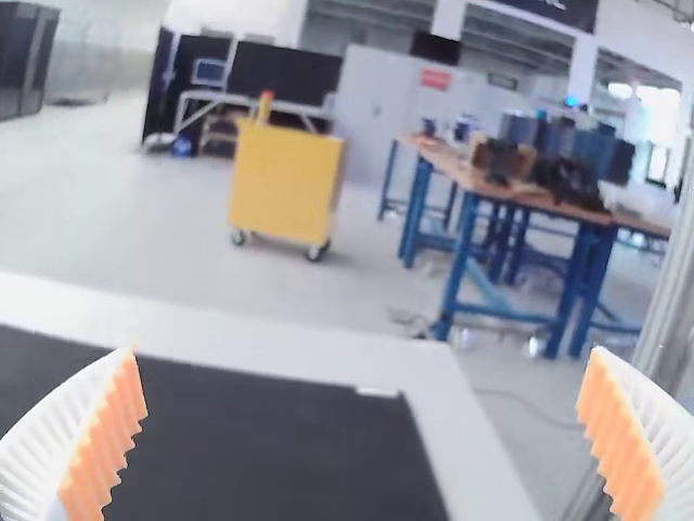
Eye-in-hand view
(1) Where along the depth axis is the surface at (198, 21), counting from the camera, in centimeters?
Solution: Roughly 698.9 centimeters.
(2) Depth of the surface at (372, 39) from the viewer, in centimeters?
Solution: Roughly 699.9 centimeters.
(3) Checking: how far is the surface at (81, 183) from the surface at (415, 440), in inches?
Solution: Roughly 196.5 inches.
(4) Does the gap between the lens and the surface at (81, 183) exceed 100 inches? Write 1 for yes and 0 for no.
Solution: 1
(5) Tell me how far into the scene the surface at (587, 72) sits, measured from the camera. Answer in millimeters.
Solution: Roughly 6460 millimeters.
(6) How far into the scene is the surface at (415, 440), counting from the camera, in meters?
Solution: Roughly 0.804 meters.
